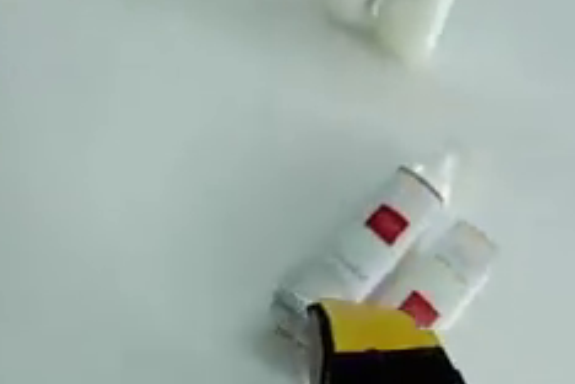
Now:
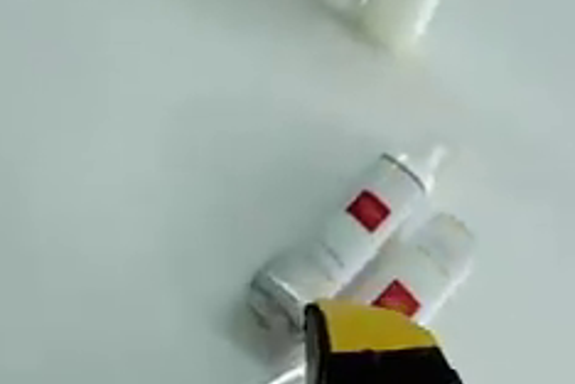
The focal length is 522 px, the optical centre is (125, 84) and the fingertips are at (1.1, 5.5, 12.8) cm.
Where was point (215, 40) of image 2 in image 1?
[230, 63]
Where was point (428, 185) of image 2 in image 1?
[446, 196]
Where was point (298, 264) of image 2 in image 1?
[316, 278]
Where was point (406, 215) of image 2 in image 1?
[425, 226]
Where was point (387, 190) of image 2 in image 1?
[405, 203]
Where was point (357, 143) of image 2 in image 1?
[372, 153]
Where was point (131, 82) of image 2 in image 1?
[150, 108]
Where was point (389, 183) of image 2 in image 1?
[407, 196]
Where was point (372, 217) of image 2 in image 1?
[390, 230]
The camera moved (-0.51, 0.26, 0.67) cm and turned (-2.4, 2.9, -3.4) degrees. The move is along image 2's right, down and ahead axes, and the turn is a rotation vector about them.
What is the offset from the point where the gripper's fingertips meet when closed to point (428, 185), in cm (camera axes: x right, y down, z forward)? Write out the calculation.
Same point in image 1: (446, 196)
Lens distortion: too large to triangulate
Estimated depth ≈ 18.9 cm
Right of the camera ≈ 12.7 cm
Down from the camera ≈ 4.2 cm
Offset = (right, down, depth) - fingertips = (12.7, 4.2, 18.9) - (1.1, 5.5, 12.8) = (11.6, -1.3, 6.1) cm
Between the fingers? no
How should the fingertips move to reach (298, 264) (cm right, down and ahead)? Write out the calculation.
Same point in image 1: (316, 278)
Lens distortion: too large to triangulate
Estimated depth ≈ 16.8 cm
Right of the camera ≈ 6.1 cm
Down from the camera ≈ 6.3 cm
Offset = (right, down, depth) - fingertips = (6.1, 6.3, 16.8) - (1.1, 5.5, 12.8) = (5.0, 0.8, 4.0) cm
Between the fingers? no
